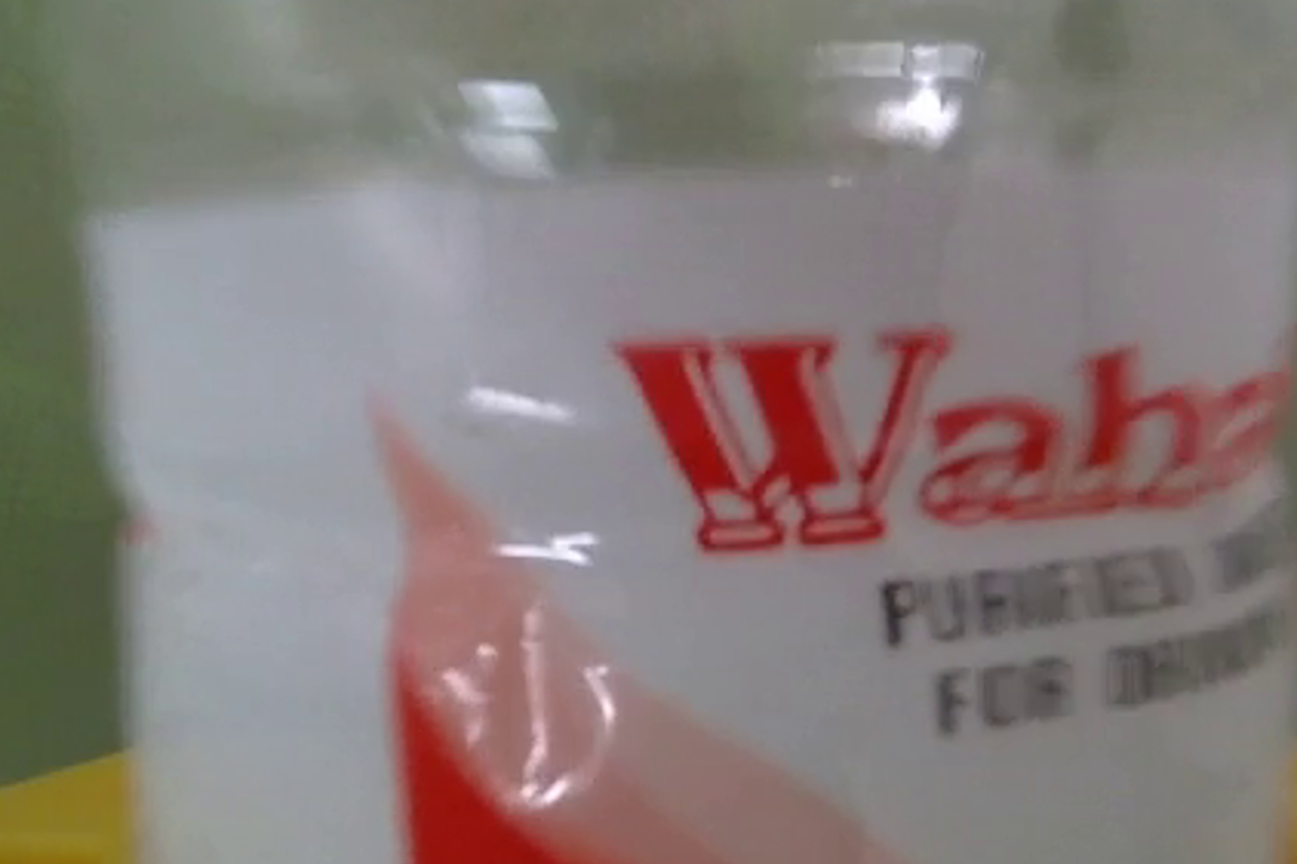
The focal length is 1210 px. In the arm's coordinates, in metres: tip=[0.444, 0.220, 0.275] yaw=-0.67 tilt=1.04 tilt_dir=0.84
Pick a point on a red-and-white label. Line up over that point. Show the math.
Red-and-white label: pixel (680, 601)
Spot straight below the gripper: (741, 773)
Gap right in the image ~ -0.007 m
Gap up in the image ~ -0.003 m
Image right, in the arm's axes = (cos(yaw), sin(yaw)) = (cos(-0.67), sin(-0.67)) = (0.784, -0.621)
Image up, in the arm's axes = (-sin(yaw), cos(yaw)) = (0.621, 0.784)
Move = gap right * image right + gap up * image up = -0.007 * (0.784, -0.621) + (-0.003) * (0.621, 0.784) = (-0.007, 0.002) m
New position = tip + move = (0.444, 0.220) + (-0.007, 0.002) = (0.437, 0.222) m
Length of the move = sqrt((-0.007)**2 + 0.002**2) = 0.007 m
Lined up before the move (within 0.02 m)? 0.007 < 0.02, so yes
